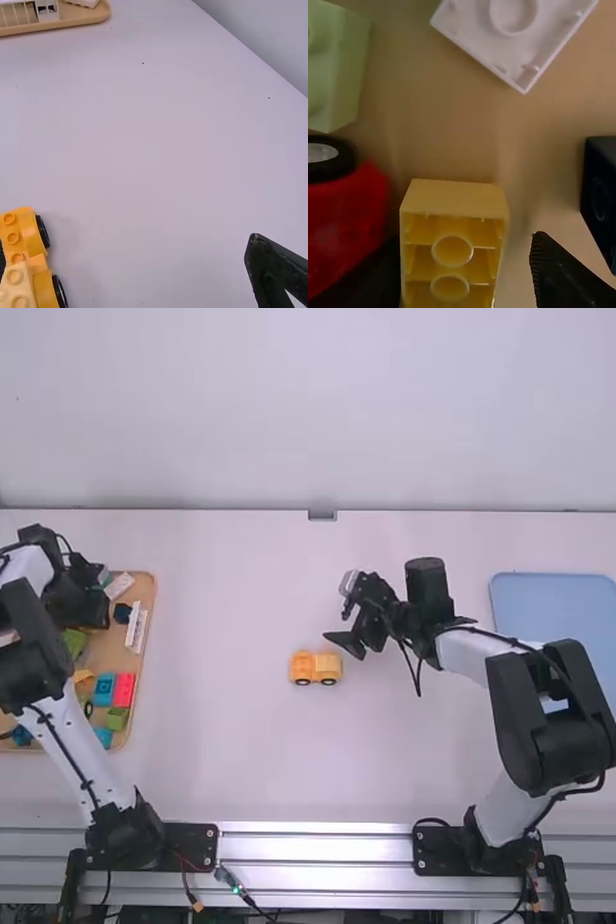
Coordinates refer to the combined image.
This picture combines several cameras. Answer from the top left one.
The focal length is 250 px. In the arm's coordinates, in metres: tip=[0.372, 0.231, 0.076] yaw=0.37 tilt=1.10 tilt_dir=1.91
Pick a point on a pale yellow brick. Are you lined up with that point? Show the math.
Pale yellow brick: at (15, 282)
Spot straight below the gripper: (113, 296)
Error right in the picture ≈ -0.062 m
Error up in the picture ≈ 0.001 m
Picture right, in the arm's axes = (cos(yaw), sin(yaw)) = (cos(0.37), sin(0.37)) = (0.932, 0.362)
Picture up, in the arm's axes = (-sin(yaw), cos(yaw)) = (-0.362, 0.932)
Move = error right × picture right + error up × picture up = -0.062 × (0.932, 0.362) + 0.001 × (-0.362, 0.932) = (-0.058, -0.022) m
New position = tip + move = (0.372, 0.231) + (-0.058, -0.022) = (0.314, 0.209) m
Distance to move = √((-0.058)² + (-0.022)²) = 0.062 m
Lined up (within 0.02 m)? 0.062 ≥ 0.02, so no
